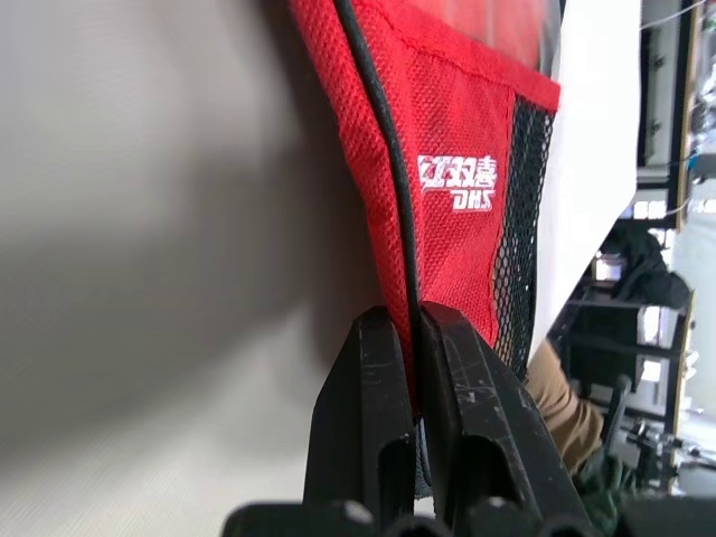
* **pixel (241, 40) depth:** 9 centimetres
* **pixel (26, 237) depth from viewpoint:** 7 centimetres
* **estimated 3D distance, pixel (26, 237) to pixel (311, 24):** 6 centimetres
